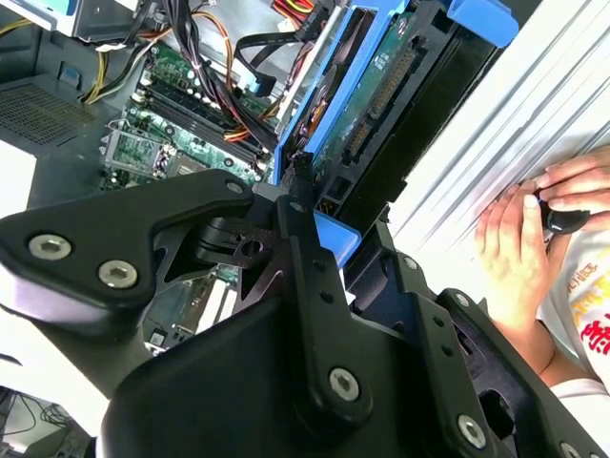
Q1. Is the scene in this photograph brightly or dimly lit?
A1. Brightly

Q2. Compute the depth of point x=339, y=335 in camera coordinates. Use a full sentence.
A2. The distance between the camera and point x=339, y=335 comes out to 0.074 m.

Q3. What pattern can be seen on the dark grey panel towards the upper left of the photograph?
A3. The panel has a patch of many small, closely spaced perforations.

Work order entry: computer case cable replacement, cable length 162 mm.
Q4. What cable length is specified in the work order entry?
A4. 162 mm

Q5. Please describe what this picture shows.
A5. A black robotic gripper reaches into an open computer case containing circuit boards, coloured cables and blue plastic parts, while a person's hands hold a small black object at the right.

